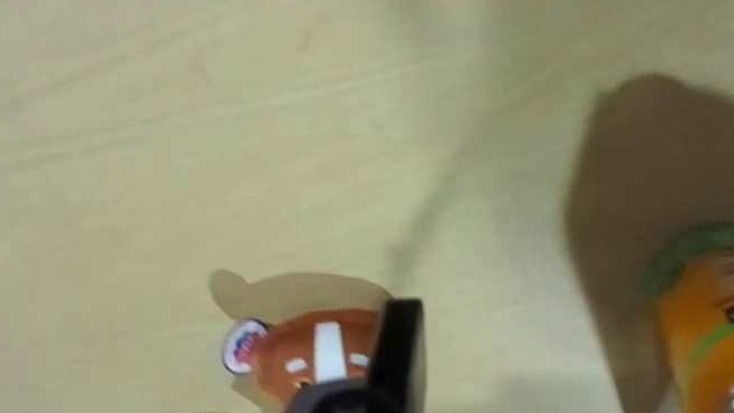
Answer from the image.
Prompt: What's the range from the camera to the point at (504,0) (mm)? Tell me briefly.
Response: Relative to the camera, the point at (504,0) sits at a depth of 480 millimeters.

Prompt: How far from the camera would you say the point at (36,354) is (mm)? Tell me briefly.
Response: The distance from the camera to the point at (36,354) is 626 millimeters.

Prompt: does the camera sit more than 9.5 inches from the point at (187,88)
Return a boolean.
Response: true

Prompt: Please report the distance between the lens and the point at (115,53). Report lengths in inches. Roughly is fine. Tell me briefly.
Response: The distance from the camera to the point at (115,53) is 21 inches.

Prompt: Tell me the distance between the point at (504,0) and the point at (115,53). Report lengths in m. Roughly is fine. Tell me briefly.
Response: The estimated distance from the point at (115,53) to the point at (504,0) is 0.24 meters.

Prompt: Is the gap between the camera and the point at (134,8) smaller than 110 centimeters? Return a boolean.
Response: true

